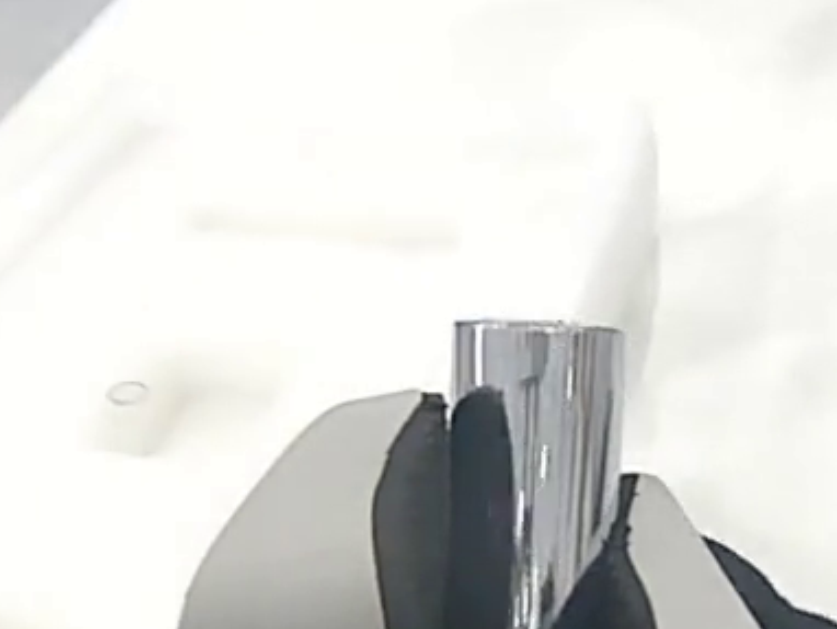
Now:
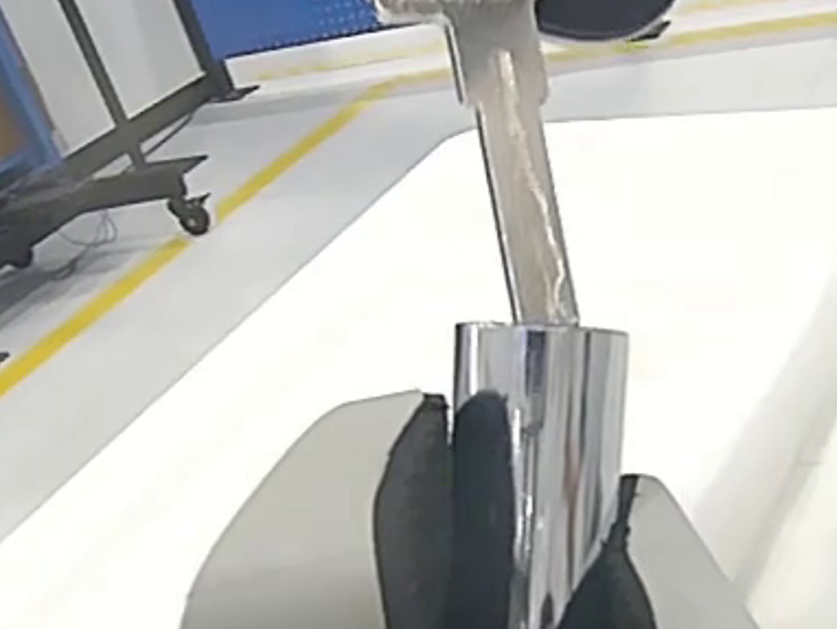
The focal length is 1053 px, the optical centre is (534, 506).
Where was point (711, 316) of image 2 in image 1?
[515, 170]
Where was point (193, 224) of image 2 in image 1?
out of view
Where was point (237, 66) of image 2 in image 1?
out of view
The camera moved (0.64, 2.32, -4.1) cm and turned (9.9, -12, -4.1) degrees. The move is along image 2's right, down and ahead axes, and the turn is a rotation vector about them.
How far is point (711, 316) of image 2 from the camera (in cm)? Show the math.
Match in image 1: (515, 170)
Lens distortion: small
With the camera's turn undone = (515, 170) rotated by (-9.9, 12, 4.1) degrees = (752, 365)
Shift in y = 365 - 316 = 49 px
Pixels from centre = 365 - 506 = -141 px
Depth = (focal length × move down - pixels from centre × move ahead) / shift = (1053 × 2.32 - (-141) × (-4.1)) / 49 = (2442.96 - 578.1) / 49 = 1864.86 / 49 = 38.1 cm
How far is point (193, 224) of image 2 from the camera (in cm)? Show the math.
Match in image 1: out of view, so can't triangulate
Depth by eye ≈ 259.7 cm
